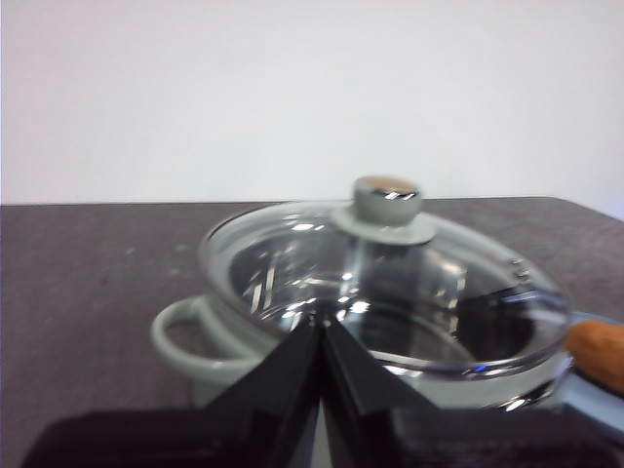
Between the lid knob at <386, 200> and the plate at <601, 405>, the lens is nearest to the lid knob.
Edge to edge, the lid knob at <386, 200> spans 4.3 cm.
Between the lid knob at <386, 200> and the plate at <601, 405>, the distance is 30.2 cm.
